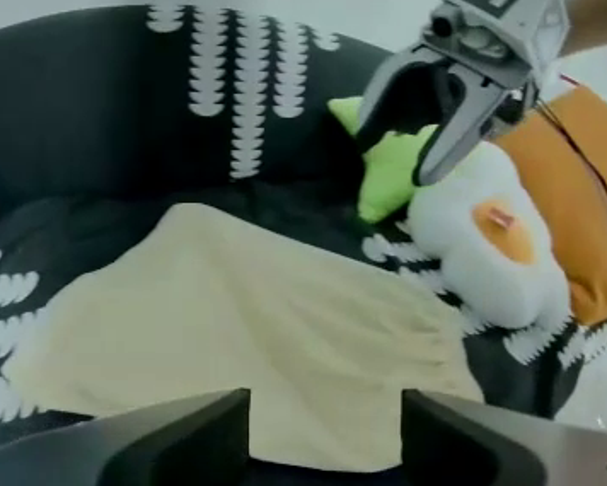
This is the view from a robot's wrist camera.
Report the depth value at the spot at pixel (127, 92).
about 30.6 cm
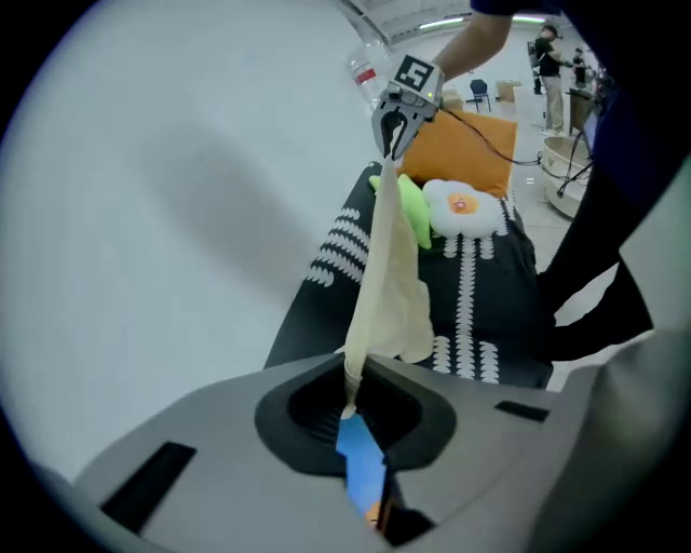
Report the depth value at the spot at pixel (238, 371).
about 28.4 cm
